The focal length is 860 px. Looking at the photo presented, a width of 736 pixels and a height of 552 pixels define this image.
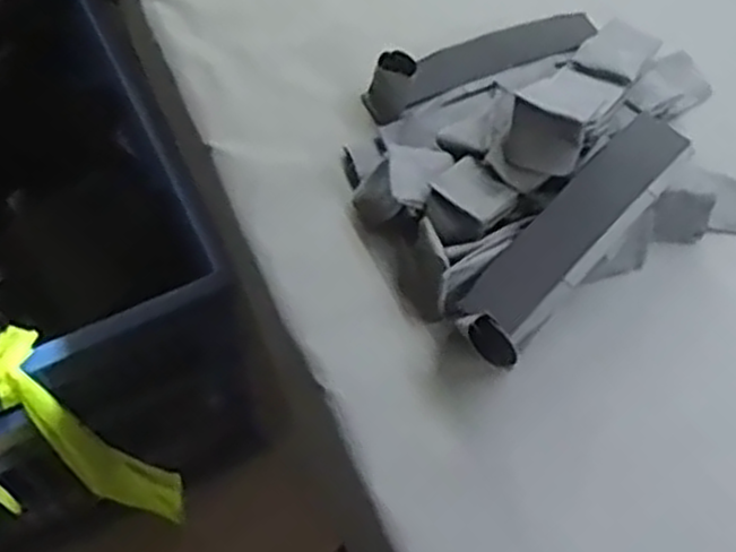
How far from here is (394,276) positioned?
58.2 cm

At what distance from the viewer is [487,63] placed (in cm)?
65.4

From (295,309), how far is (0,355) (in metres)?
0.450

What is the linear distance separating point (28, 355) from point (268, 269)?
1.398 ft

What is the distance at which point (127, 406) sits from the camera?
1.084m

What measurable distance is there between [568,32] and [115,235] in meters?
0.657

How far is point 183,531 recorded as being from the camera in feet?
4.387

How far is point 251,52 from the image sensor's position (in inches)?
28.26

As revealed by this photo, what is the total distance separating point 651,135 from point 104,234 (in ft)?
2.450

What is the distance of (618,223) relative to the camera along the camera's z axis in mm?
529

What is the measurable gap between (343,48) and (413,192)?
21.1 centimetres

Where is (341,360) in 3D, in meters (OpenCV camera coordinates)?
(-0.016, 0.053, 0.539)

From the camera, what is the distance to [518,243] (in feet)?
1.754

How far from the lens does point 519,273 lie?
52.9 cm

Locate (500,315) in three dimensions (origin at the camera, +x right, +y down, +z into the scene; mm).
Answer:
(80, 24, 524)

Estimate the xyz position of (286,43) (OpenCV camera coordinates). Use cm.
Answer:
(-6.8, -19.4, 72.1)

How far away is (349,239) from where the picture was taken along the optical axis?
58.8 cm
